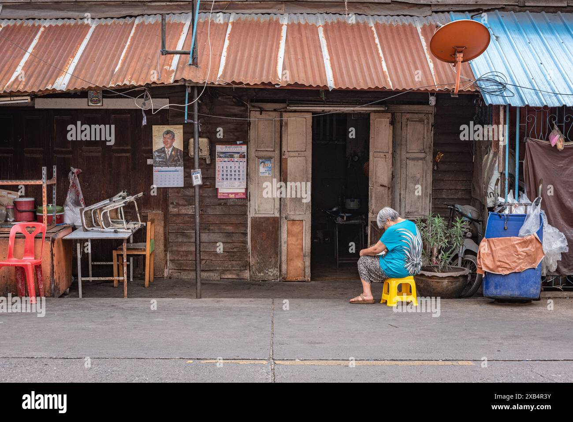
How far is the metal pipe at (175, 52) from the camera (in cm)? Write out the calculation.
Edges: (160, 52), (190, 52)
True size ≈ 41.0 cm
Size in the image = 190 − 160 = 30 px
Focal length ≈ 570 px
Distance = focal length × true size ÷ size in the image = 570 × 41.0 ÷ 30 = 779.0 cm
